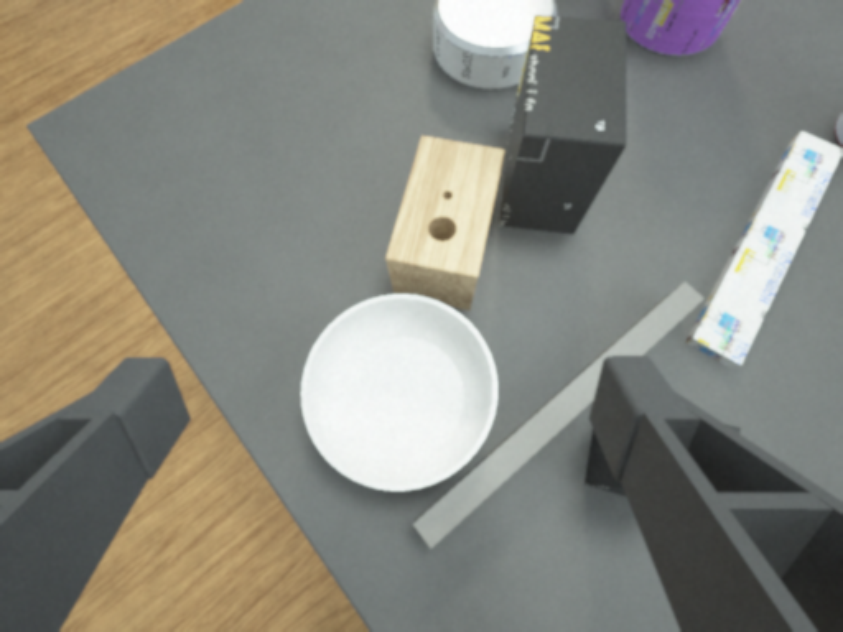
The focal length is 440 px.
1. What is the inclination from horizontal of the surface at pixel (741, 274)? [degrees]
0 deg
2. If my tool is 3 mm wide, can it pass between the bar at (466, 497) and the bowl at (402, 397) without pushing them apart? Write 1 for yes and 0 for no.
1
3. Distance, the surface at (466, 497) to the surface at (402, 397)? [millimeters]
63 mm
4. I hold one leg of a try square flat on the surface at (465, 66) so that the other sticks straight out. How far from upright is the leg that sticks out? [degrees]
90 deg
